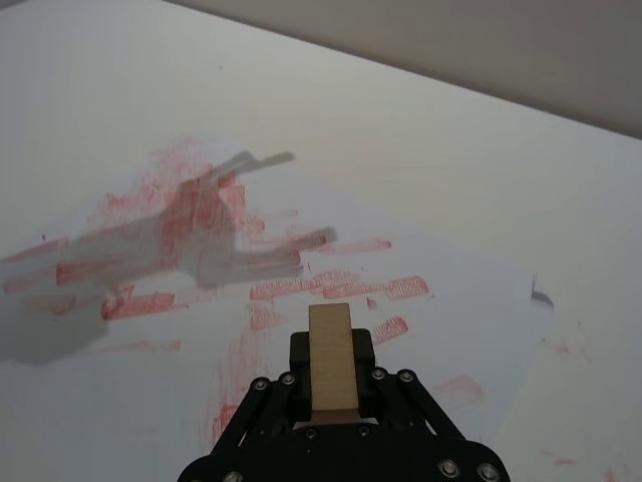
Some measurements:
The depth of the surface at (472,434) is 16 cm.
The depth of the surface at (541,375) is 17 cm.
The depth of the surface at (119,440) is 19 cm.
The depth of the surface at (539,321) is 19 cm.
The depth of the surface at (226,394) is 19 cm.
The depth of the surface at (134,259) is 26 cm.
